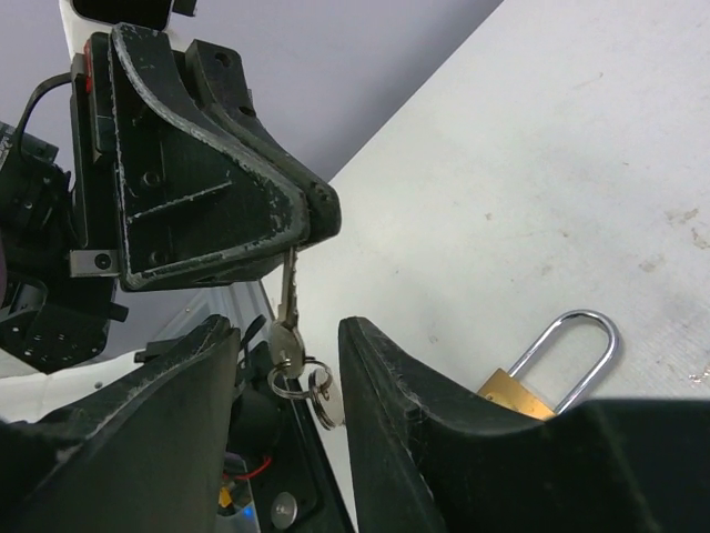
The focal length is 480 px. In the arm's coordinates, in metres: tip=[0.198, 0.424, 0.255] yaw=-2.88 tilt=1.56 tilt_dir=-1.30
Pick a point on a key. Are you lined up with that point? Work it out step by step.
Key: at (287, 350)
Where the gripper would land if lowered straight down: (286, 324)
Gap right in the image ≈ -0.001 m
Gap up in the image ≈ -0.008 m
Image right, in the arm's axes = (cos(yaw), sin(yaw)) = (cos(-2.88), sin(-2.88)) = (-0.966, -0.259)
Image up, in the arm's axes = (-sin(yaw), cos(yaw)) = (0.259, -0.966)
Move = gap right · image right + gap up · image up = -0.001 · (-0.966, -0.259) + (-0.008) · (0.259, -0.966) = (-0.001, 0.008) m
New position = tip + move = (0.198, 0.424) + (-0.001, 0.008) = (0.197, 0.432) m
Length of the move = √((-0.001)² + 0.008²) = 0.008 m
Lined up (within 0.02 m)? 0.008 < 0.02, so yes
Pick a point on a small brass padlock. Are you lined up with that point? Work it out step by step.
Small brass padlock: at (504, 391)
Where the gripper would land if lowered straight down: (286, 324)
Gap right in the image ≈ -0.016 m (measured in the arm's xy plane; from this camera angle, the point appears right of the landing spot)
Gap up in the image ≈ 0.064 m (measured in the arm's xy plane; from this camera angle, the point appears below the landing spot)
Image right, in the arm's axes = (cos(yaw), sin(yaw)) = (cos(-2.88), sin(-2.88)) = (-0.966, -0.259)
Image up, in the arm's axes = (-sin(yaw), cos(yaw)) = (0.259, -0.966)
Move = gap right · image right + gap up · image up = -0.016 · (-0.966, -0.259) + 0.064 · (0.259, -0.966) = (0.032, -0.058) m
New position = tip + move = (0.198, 0.424) + (0.032, -0.058) = (0.230, 0.366) m
Length of the move = √(0.032² + (-0.058)²) = 0.066 m
Lined up (within 0.02 m)? 0.066 ≥ 0.02, so no
